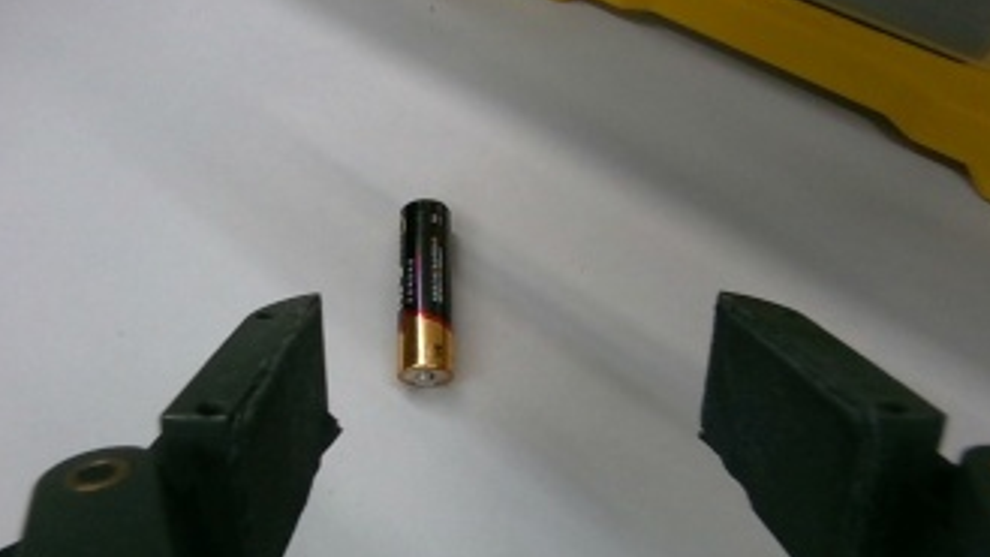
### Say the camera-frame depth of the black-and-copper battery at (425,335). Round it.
0.16m.

